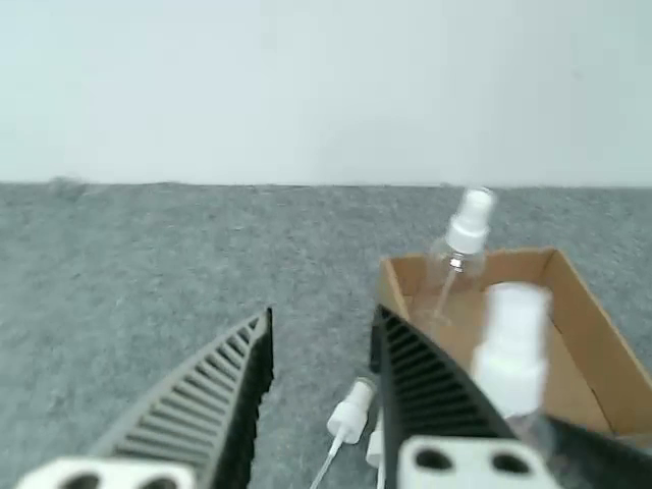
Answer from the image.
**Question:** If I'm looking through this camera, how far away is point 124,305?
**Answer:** It's 0.342 meters away.

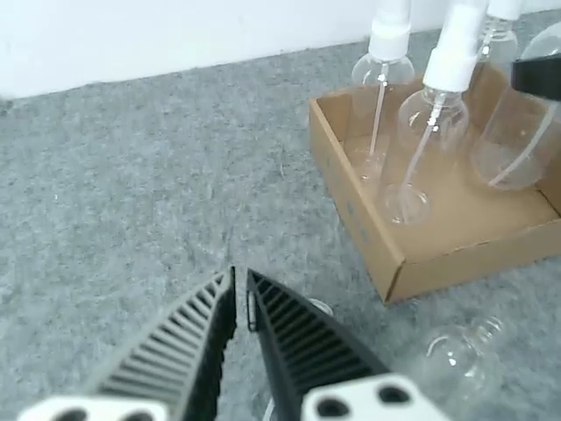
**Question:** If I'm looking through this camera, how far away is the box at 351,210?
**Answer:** It's 0.246 meters away.

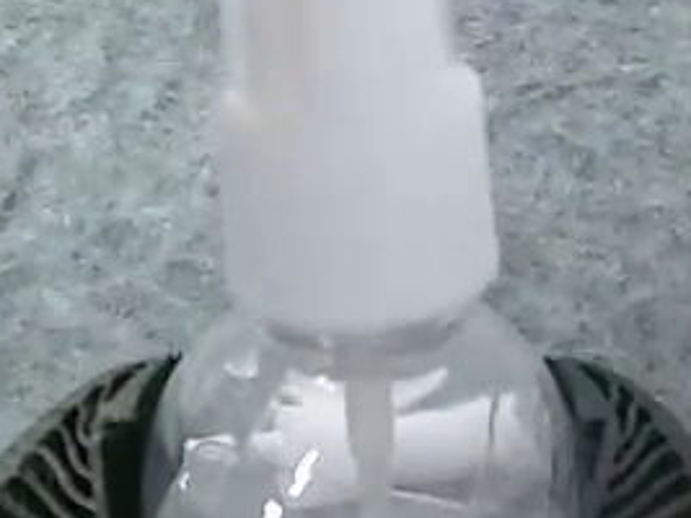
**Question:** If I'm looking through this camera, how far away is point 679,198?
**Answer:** It's 0.301 meters away.

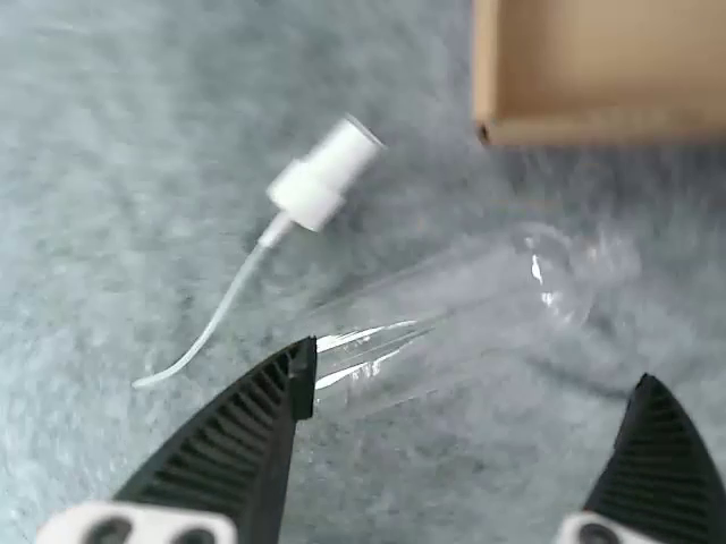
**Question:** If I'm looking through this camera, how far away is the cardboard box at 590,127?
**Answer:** It's 0.176 meters away.

